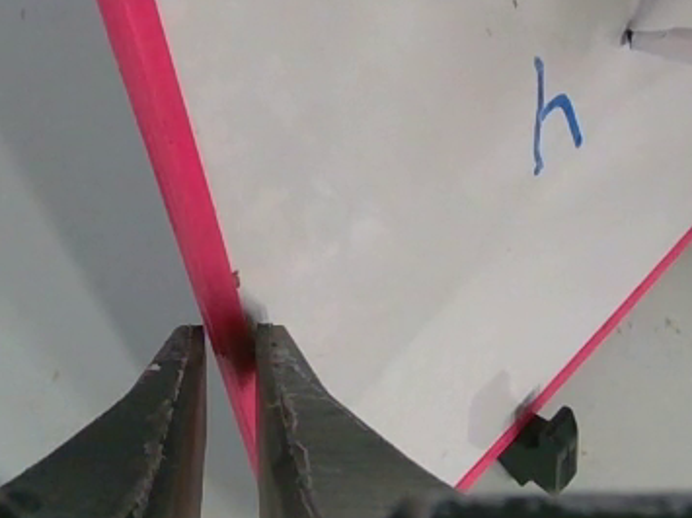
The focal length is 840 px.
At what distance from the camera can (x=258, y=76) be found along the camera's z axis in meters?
0.123

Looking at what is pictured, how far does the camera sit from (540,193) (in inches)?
8.39

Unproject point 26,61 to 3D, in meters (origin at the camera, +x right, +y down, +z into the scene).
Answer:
(-0.107, -0.066, 0.267)

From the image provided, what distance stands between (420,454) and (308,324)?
0.080 m

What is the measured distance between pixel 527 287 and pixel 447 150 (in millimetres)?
73

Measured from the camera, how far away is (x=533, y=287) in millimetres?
235

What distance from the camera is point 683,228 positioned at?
31.5 centimetres

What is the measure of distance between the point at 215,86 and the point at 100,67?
0.585ft

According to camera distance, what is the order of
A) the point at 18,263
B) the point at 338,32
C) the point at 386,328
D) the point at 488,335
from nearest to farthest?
the point at 338,32 → the point at 386,328 → the point at 488,335 → the point at 18,263

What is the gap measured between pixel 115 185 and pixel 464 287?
127 mm

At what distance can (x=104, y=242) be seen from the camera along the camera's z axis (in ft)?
0.865

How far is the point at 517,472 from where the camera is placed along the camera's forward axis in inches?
10.93

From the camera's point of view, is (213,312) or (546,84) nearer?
(213,312)

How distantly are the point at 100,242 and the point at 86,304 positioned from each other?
2.1 centimetres

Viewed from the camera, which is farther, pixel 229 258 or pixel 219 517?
pixel 219 517

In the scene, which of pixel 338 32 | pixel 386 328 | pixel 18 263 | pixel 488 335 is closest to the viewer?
pixel 338 32

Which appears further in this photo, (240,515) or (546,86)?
(240,515)

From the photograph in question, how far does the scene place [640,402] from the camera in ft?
1.073

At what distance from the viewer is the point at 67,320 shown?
0.253 meters

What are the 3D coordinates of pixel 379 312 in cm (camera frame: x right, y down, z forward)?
(0.6, 1.1, 17.7)

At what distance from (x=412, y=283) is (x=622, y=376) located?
173mm

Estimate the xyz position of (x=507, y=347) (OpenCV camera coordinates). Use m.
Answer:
(0.044, 0.024, 0.240)

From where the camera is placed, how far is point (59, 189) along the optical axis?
261 mm
